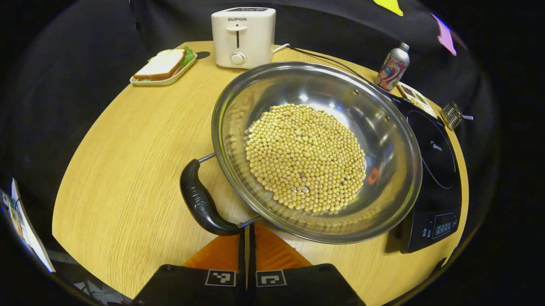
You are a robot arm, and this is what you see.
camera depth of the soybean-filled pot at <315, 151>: 22.2 cm
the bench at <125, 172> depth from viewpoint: 16.2 cm
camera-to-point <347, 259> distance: 15.0 cm
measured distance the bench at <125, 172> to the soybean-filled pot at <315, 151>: 26.0 cm
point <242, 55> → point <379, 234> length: 37.2 cm
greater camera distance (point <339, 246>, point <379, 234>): point <339, 246>
